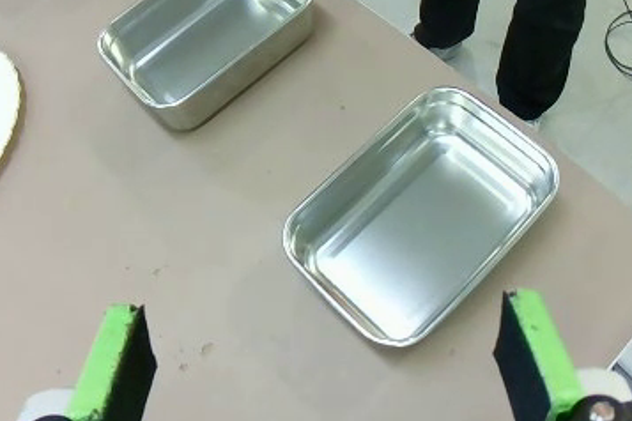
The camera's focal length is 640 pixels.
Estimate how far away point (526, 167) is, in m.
0.458
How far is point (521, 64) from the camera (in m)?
1.274
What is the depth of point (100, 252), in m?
0.512
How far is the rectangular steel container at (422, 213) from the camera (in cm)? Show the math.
Actual size ≈ 18.5 cm
Edges: (330, 303), (509, 124)
Size in the image = √((509 − 330)² + (303 − 124)²) = 253 px
Distance = focal length × actual size / size in the image = 640 × 18.5 / 253 = 46.8 cm
